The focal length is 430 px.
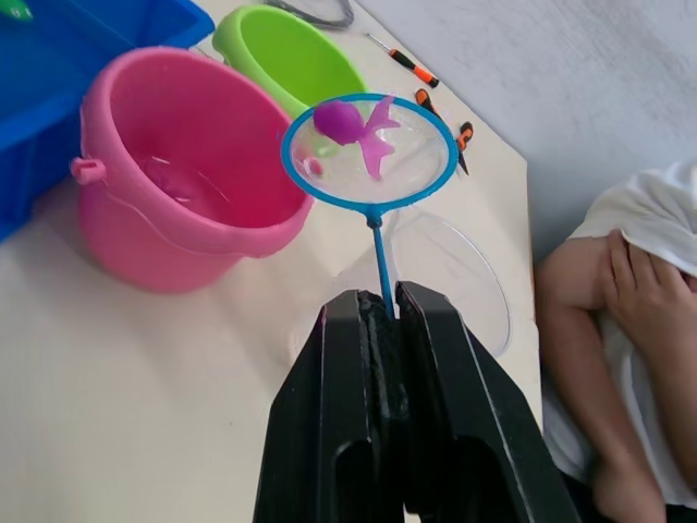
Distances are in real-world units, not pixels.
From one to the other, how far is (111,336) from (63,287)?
35 millimetres

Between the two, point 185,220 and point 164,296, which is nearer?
point 185,220

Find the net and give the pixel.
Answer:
(369, 149)

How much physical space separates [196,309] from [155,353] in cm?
3.6

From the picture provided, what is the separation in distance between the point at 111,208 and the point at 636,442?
679mm

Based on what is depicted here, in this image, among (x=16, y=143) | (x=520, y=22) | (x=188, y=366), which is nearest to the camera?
(x=16, y=143)

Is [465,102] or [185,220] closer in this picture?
[185,220]

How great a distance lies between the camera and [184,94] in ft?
0.77

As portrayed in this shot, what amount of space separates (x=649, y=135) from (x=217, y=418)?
2.736ft

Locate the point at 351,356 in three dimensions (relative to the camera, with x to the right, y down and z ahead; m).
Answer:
(0.000, 0.015, 0.067)

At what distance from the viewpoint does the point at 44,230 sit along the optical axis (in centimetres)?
23.0

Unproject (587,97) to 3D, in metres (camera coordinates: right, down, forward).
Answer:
(0.406, -0.277, 0.719)

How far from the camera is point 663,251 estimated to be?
54.2 centimetres

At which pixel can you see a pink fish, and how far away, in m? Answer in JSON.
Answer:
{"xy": [351, 124], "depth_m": 0.201}

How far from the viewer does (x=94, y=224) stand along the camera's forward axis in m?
0.22

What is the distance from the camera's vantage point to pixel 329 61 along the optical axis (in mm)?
334

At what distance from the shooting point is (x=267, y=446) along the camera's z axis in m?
0.06

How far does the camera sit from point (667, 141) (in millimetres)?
732

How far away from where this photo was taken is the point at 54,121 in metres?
0.19
